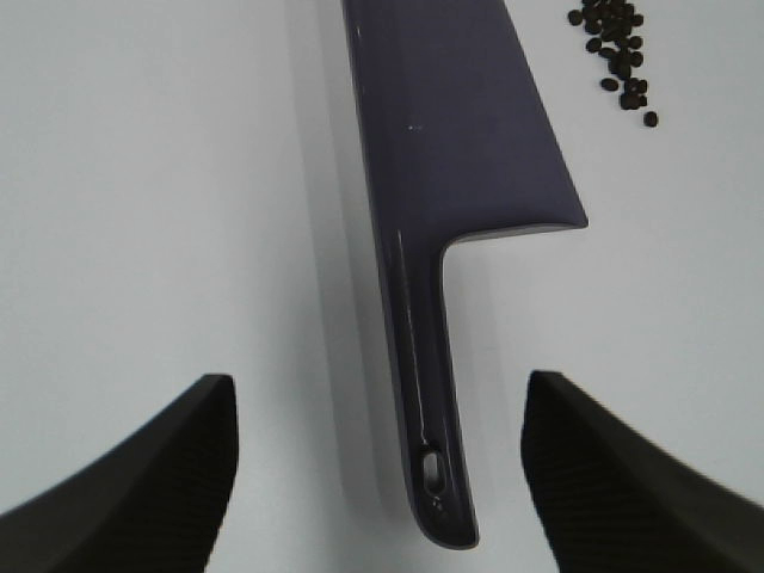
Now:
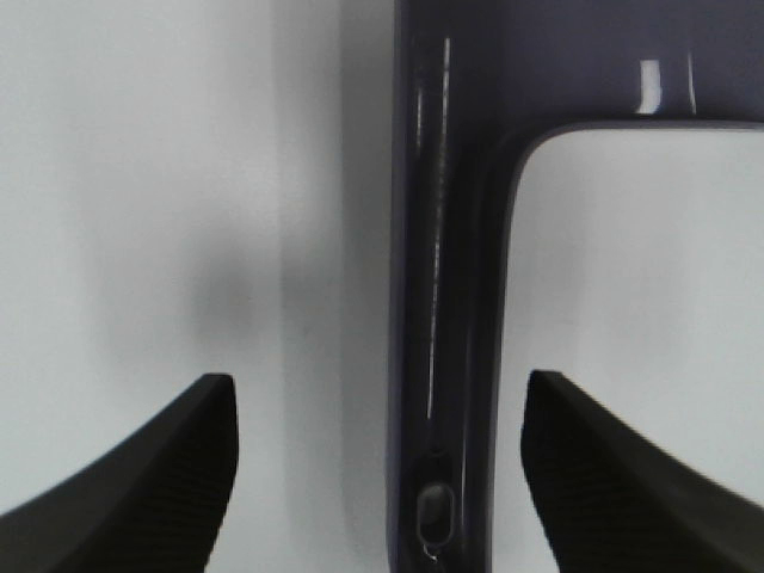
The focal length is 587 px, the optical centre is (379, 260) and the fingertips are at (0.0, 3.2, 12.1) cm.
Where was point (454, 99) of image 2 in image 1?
[403, 231]
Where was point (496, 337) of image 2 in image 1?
[450, 363]
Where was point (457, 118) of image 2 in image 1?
[407, 241]
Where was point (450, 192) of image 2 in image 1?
[410, 281]
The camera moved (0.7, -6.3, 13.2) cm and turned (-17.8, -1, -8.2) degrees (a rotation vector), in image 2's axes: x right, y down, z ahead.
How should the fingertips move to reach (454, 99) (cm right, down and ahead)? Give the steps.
Same point in image 1: (403, 231)
Lens distortion: small
Corrected for the turn = (403, 231) rotated by (17.8, 1, 8.2) degrees = (433, 44)
Disparity in y = 44 - 99 = -55 px
Pixels from centre = 44 - 260 = -216 px
Depth = (focal length * move down - pixels from centre * move ahead) / disparity = (587 * (-6.3) - (-216) * 13.2) / (-55) = (-3698.1 - (-2851.2)) / (-55) = -846.9 / (-55) = 15.4 cm
Right of the camera = (x - centre x) * depth / focal length = (454 - 379) * 15.4 / 587 = 2.0 cm
Down from the camera = (y - centre y) * depth / focal length = (99 - 260) * 15.4 / 587 = -4.2 cm
Offset = (right, down, depth) - fingertips = (2.0, -4.2, 15.4) - (0.0, 3.2, 12.1) = (2.0, -7.4, 3.3) cm
Would the fingertips close on that exact spot? no
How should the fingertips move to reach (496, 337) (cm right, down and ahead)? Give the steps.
Same point in image 1: (450, 363)
Lens distortion: small
Corrected for the turn = (450, 363) rotated by (17.8, 1, 8.2) degrees = (458, 190)
Disparity in y = 190 - 337 = -147 px
Pixels from centre = 190 - 260 = -70 px
Depth = (focal length * move down - pixels from centre * move ahead) / disparity = (587 * (-6.3) - (-70) * 13.2) / (-147) = (-3698.1 - (-924)) / (-147) = -2774.1 / (-147) = 18.9 cm
Right of the camera = (x - centre x) * depth / focal length = (496 - 379) * 18.9 / 587 = 3.8 cm
Down from the camera = (y - centre y) * depth / focal length = (337 - 260) * 18.9 / 587 = 2.5 cm
Offset = (right, down, depth) - fingertips = (3.8, 2.5, 18.9) - (0.0, 3.2, 12.1) = (3.8, -0.7, 6.8) cm
Would the fingertips close on that exact spot? no
